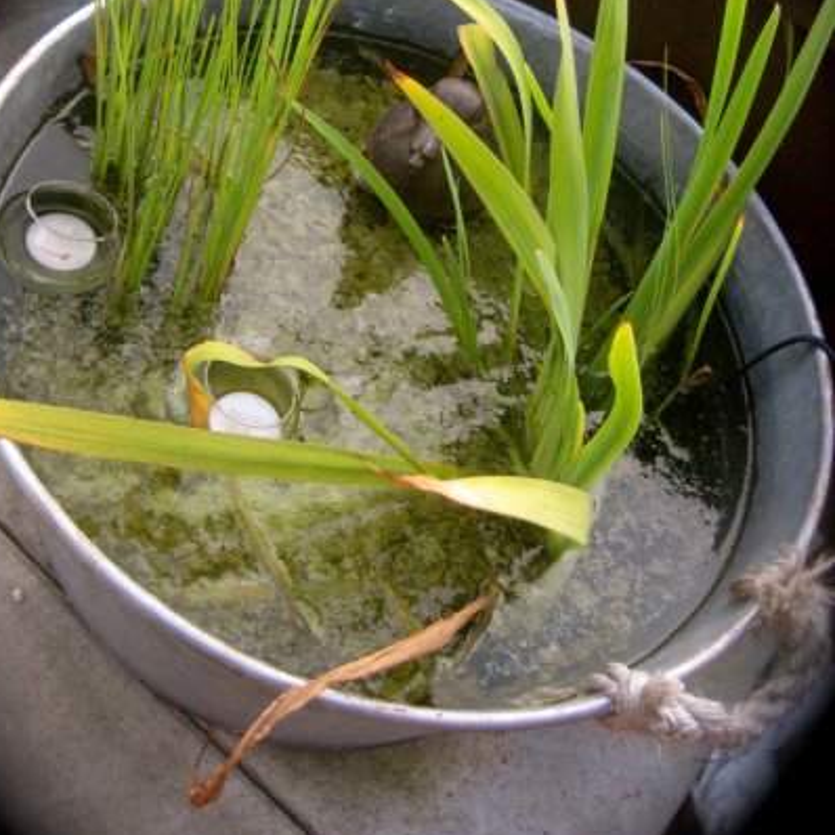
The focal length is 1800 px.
width (the white tealight candle near (61,242)) = 39 millimeters.
the white tealight candle near (61,242) camera distance = 997 millimeters.
distant one of the dried leaf on water near (334,680), the floating candle holder near (59,238) = The floating candle holder.
